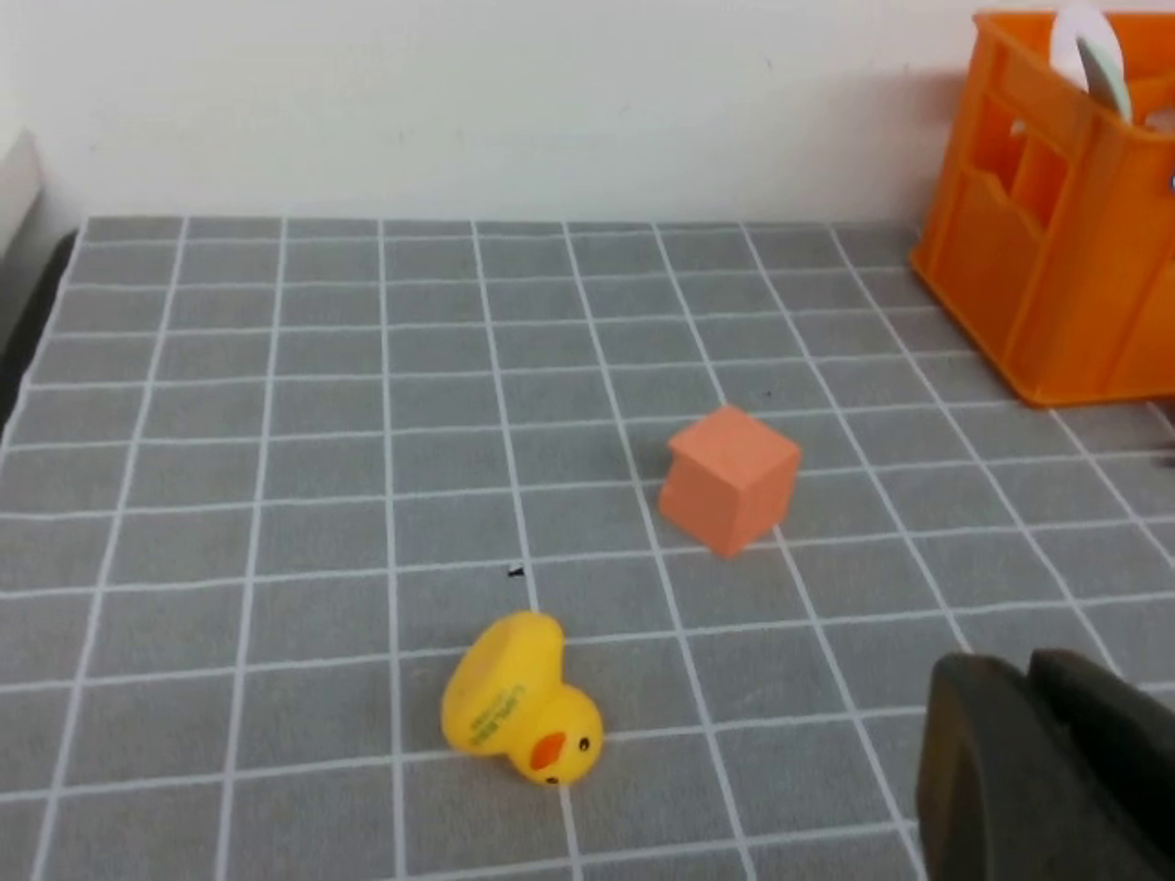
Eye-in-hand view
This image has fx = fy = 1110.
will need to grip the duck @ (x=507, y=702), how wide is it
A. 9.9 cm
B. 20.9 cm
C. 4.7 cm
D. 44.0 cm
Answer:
C
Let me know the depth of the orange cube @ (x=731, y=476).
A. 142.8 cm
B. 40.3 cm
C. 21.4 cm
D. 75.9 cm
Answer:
B
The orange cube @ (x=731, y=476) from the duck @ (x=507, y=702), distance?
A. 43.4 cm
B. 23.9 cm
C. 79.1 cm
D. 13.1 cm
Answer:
D
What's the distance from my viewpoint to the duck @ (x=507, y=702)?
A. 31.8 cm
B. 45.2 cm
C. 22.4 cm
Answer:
A
